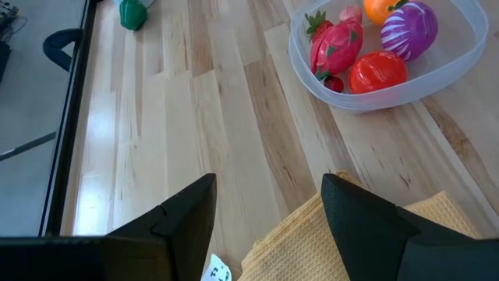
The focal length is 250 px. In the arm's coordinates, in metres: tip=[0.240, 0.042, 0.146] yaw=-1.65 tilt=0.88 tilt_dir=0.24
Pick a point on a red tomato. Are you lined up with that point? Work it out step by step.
Red tomato: pixel (378, 71)
Where the gripper would land if lowered vertically: (315, 227)
Gap right in the picture ~ 0.079 m
Gap up in the picture ~ 0.146 m
Picture right, in the arm's axes = (cos(yaw), sin(yaw)) = (cos(-1.65), sin(-1.65)) = (-0.079, -0.997)
Picture up, in the arm's axes = (-sin(yaw), cos(yaw)) = (0.997, -0.079)
Move = gap right * picture right + gap up * picture up = 0.079 * (-0.079, -0.997) + 0.146 * (0.997, -0.079) = (0.139, -0.090) m
Goal = tip + move = (0.240, 0.042) + (0.139, -0.090) = (0.379, -0.048) m
Length of the move = sqrt(0.139**2 + (-0.090)**2) = 0.166 m
Lined up (within 0.02 m)? 0.166 >= 0.02, so no
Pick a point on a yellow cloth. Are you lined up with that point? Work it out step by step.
Yellow cloth: pixel (295, 254)
Where the gripper would land if lowered vertically: (315, 227)
Gap right in the picture ~ -0.021 m
Gap up in the picture ~ -0.020 m
Picture right, in the arm's axes = (cos(yaw), sin(yaw)) = (cos(-1.65), sin(-1.65)) = (-0.079, -0.997)
Picture up, in the arm's axes = (-sin(yaw), cos(yaw)) = (0.997, -0.079)
Move = gap right * picture right + gap up * picture up = -0.021 * (-0.079, -0.997) + (-0.020) * (0.997, -0.079) = (-0.018, 0.023) m
Goal = tip + move = (0.240, 0.042) + (-0.018, 0.023) = (0.222, 0.065) m
Length of the move = sqrt((-0.018)**2 + 0.023**2) = 0.029 m
Lined up (within 0.02 m)? 0.029 >= 0.02, so no
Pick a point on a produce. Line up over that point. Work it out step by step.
Produce: pixel (409, 30)
Where the gripper would land if lowered vertically: (315, 227)
Gap right in the picture ~ 0.113 m
Gap up in the picture ~ 0.177 m
Picture right, in the arm's axes = (cos(yaw), sin(yaw)) = (cos(-1.65), sin(-1.65)) = (-0.079, -0.997)
Picture up, in the arm's axes = (-sin(yaw), cos(yaw)) = (0.997, -0.079)
Move = gap right * picture right + gap up * picture up = 0.113 * (-0.079, -0.997) + 0.177 * (0.997, -0.079) = (0.168, -0.127) m
Goal = tip + move = (0.240, 0.042) + (0.168, -0.127) = (0.408, -0.085) m
Length of the move = sqrt(0.168**2 + (-0.127)**2) = 0.211 m
Lined up before the move (within 0.02 m)? 0.211 >= 0.02, so no
